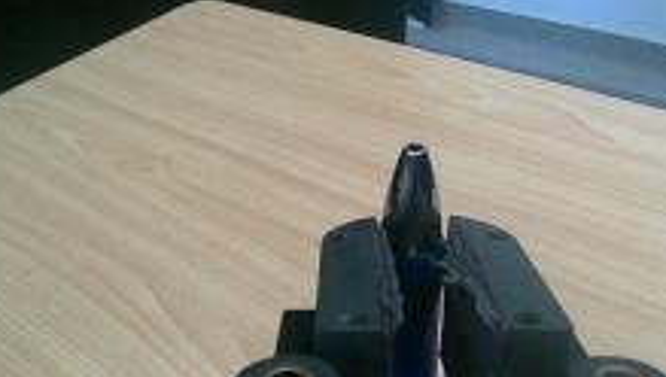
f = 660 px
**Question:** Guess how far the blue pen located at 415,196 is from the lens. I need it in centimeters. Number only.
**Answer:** 9.7

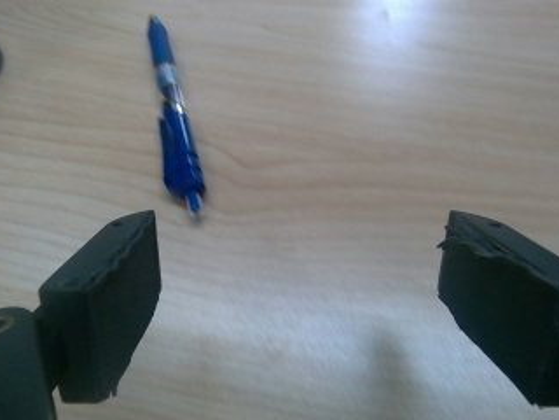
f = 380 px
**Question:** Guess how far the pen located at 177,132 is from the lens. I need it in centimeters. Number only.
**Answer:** 16.4

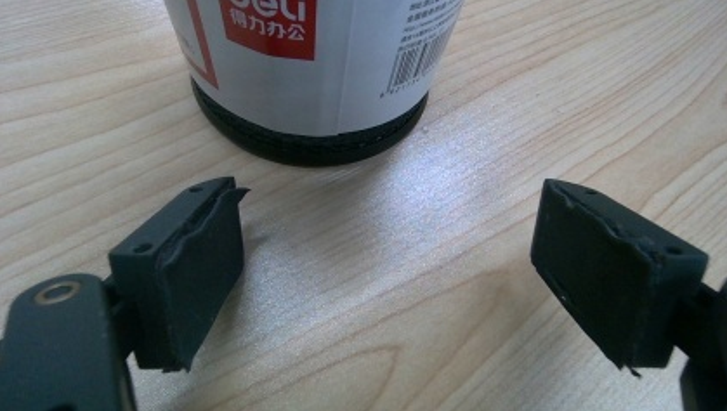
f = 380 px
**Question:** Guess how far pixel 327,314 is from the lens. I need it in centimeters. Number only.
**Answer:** 9.9

